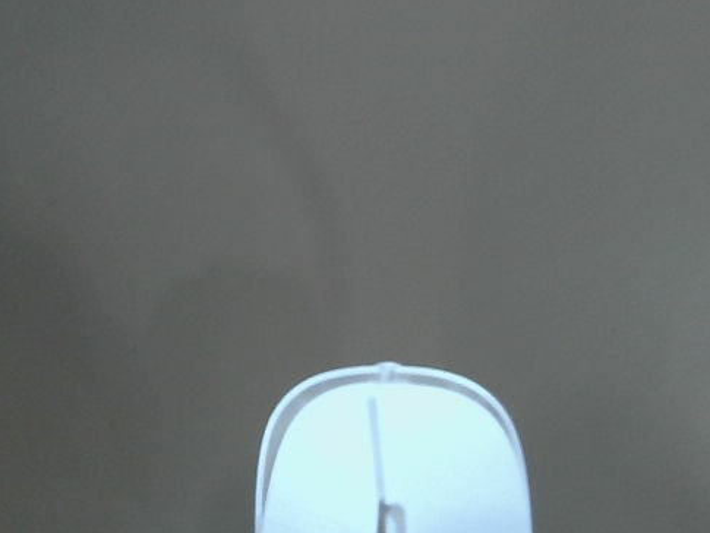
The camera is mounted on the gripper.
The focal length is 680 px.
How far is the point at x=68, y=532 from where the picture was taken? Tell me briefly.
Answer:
Estimated at 0.219 metres.
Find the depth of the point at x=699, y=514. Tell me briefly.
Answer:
It's about 0.222 metres away.
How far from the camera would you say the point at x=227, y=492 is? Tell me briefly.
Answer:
It's about 0.218 metres away.
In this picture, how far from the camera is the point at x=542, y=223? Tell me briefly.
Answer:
About 0.210 metres from the camera.
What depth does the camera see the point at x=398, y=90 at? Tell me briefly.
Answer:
It's about 0.204 metres away.
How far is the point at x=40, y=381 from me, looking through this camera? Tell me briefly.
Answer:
I'd estimate 0.213 metres.
